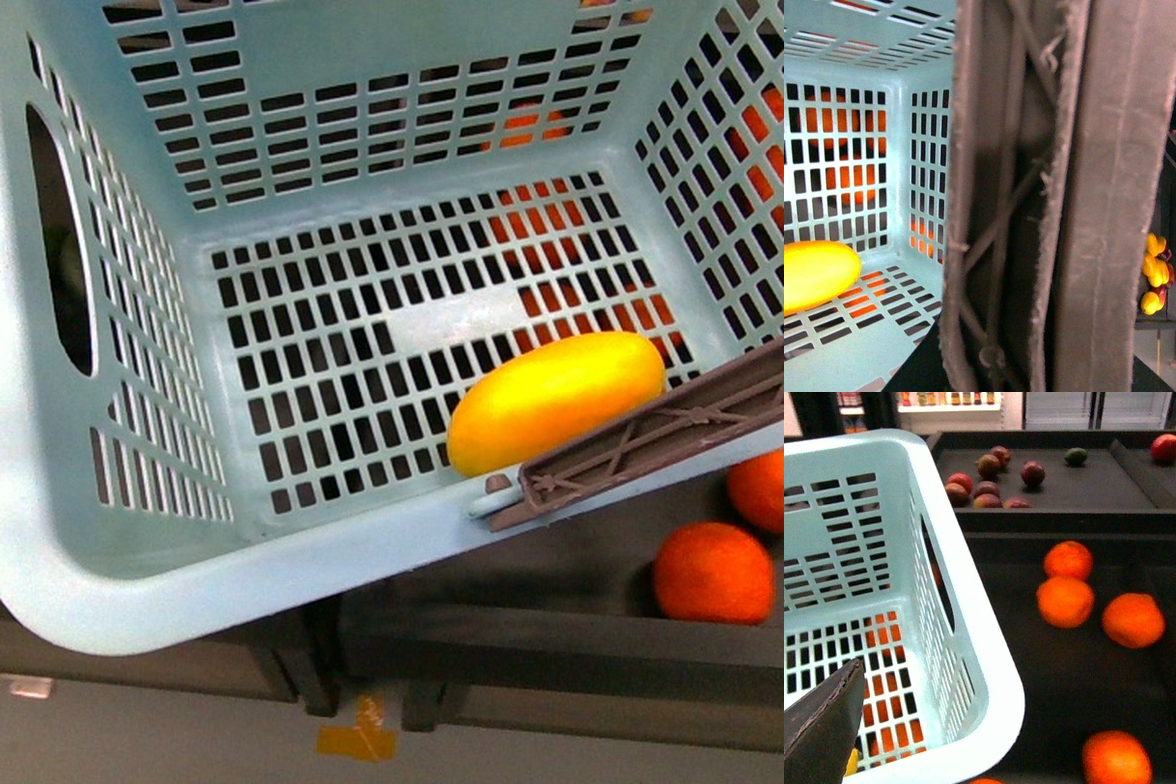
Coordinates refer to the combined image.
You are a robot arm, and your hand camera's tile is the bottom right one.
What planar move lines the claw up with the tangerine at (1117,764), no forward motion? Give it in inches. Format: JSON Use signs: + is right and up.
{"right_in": 5.3, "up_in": -12.4}
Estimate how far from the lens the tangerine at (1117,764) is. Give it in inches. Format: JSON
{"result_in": 16.9}
